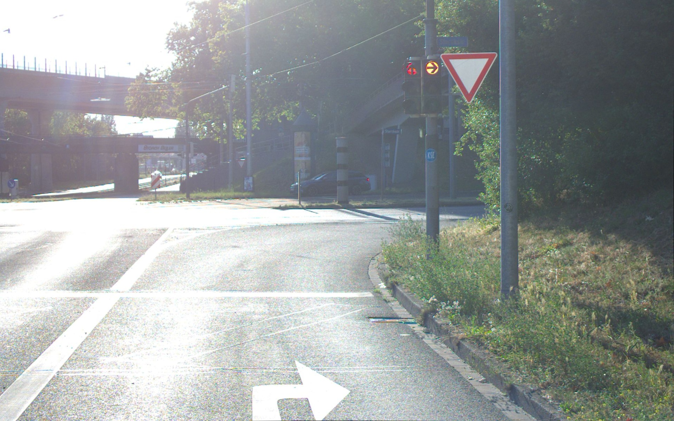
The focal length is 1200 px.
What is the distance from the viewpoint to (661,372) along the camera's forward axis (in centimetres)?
854

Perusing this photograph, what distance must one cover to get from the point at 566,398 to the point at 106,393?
3.14 meters

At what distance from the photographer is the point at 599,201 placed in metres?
19.0

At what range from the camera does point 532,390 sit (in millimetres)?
8106

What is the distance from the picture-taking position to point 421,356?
10.1 meters

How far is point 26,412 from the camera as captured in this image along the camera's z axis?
7.67 meters

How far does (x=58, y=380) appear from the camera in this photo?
889cm

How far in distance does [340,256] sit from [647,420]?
1475 centimetres

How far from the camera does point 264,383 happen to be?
28.8 feet

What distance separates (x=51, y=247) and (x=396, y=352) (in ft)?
47.8

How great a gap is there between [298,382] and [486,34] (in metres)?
13.7

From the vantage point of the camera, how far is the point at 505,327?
34.2 ft

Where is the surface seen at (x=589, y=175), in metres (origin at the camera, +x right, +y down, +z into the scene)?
(3.84, -0.45, 18.17)

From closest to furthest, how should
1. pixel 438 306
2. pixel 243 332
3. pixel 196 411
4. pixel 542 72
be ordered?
pixel 196 411 → pixel 243 332 → pixel 438 306 → pixel 542 72

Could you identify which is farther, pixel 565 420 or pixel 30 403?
pixel 30 403

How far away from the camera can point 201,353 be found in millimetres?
10203

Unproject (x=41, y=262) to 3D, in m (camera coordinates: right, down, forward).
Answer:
(-4.84, 0.93, 19.83)

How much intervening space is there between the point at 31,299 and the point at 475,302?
556 centimetres

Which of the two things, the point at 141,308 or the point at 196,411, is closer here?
the point at 196,411

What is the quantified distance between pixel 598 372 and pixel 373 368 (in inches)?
80.5

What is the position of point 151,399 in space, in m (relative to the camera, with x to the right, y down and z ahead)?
(-1.25, 1.31, 8.21)

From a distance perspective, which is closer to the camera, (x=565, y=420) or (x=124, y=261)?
(x=565, y=420)

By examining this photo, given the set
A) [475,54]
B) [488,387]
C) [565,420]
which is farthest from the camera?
[475,54]
